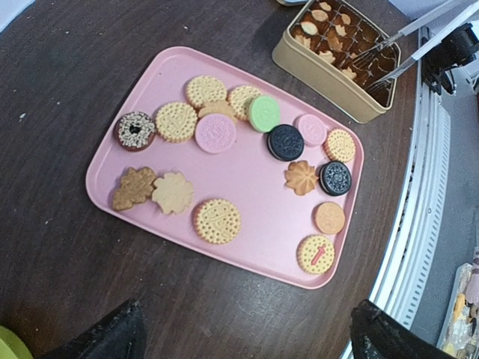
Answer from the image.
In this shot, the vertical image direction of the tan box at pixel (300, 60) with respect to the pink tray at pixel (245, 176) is up.
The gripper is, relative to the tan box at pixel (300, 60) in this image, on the left.
